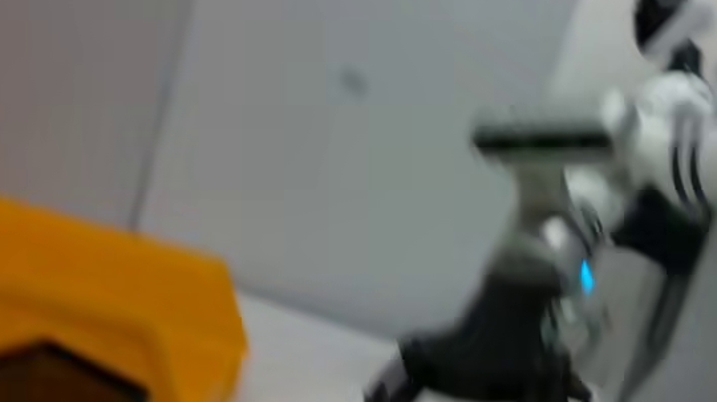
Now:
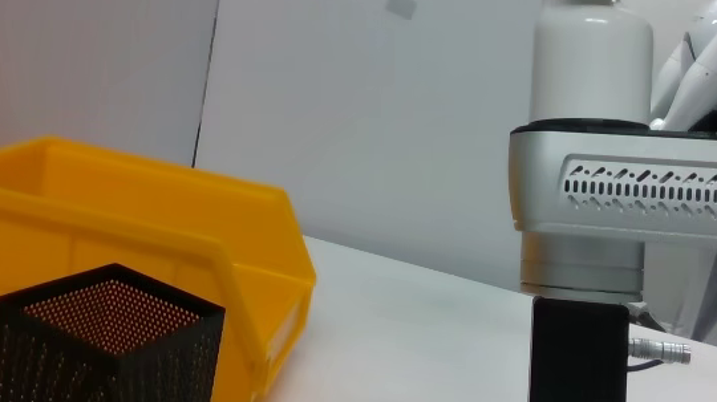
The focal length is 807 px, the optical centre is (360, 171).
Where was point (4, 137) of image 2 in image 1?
out of view
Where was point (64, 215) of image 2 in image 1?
out of view
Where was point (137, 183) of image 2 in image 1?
[75, 247]
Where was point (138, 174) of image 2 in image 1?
[77, 238]
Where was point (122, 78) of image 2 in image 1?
[69, 136]
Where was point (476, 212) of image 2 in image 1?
[410, 280]
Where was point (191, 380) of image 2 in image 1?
out of view
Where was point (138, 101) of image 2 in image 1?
[83, 157]
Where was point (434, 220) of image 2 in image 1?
[370, 285]
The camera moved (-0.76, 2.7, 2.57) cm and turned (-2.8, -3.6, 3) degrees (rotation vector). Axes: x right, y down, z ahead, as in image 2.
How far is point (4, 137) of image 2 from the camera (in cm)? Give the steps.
In image 1: out of view, so can't triangulate
Depth ≈ 58.3 cm
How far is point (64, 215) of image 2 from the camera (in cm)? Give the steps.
In image 1: out of view, so can't triangulate
Depth ≈ 44.9 cm
